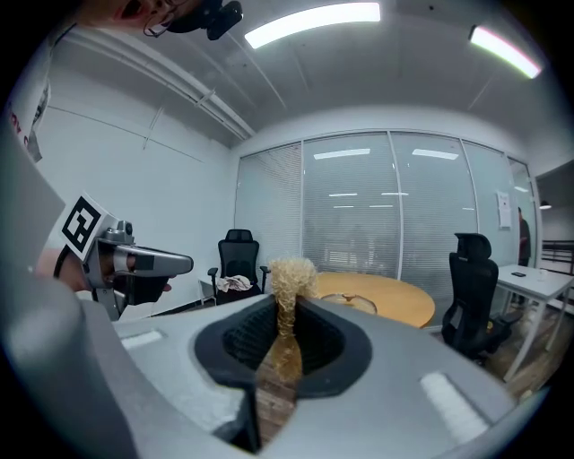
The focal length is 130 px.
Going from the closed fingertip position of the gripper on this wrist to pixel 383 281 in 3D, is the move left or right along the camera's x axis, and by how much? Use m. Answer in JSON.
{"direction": "right", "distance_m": 0.814}

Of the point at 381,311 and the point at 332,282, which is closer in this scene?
the point at 381,311

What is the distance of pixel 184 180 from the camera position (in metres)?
1.539

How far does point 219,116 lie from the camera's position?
5.073ft

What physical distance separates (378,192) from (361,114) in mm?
1175

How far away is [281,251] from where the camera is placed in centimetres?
176.8

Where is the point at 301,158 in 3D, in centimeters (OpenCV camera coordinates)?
(17.9, -96.0, 171.4)

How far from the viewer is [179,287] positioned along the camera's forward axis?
1442mm

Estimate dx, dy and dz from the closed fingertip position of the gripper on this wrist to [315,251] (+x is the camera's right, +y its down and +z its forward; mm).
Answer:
(323, 216, 1473)

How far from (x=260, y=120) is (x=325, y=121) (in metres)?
1.206

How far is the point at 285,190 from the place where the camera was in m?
1.787

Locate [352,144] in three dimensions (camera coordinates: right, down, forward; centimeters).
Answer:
(80.9, -106.0, 145.4)

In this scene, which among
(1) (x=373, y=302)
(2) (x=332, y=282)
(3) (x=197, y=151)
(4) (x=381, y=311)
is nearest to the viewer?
(4) (x=381, y=311)

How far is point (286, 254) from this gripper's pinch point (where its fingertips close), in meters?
1.651

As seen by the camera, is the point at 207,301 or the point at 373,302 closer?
the point at 373,302

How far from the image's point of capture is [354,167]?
144.0 cm

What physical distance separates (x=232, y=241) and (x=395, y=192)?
2.059 m

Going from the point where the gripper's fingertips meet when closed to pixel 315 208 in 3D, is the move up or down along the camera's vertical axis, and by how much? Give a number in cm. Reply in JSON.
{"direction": "up", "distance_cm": 30.0}

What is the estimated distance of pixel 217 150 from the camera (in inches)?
79.12

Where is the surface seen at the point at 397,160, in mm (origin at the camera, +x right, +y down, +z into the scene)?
(1272, -804, 1227)

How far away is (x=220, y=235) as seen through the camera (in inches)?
81.79

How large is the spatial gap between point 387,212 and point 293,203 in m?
1.119

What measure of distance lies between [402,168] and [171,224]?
2.853 metres

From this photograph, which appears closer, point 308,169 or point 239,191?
point 308,169

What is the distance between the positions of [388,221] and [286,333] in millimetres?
1602

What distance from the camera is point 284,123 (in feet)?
6.074

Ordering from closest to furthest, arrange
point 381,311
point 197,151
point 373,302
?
point 381,311
point 373,302
point 197,151
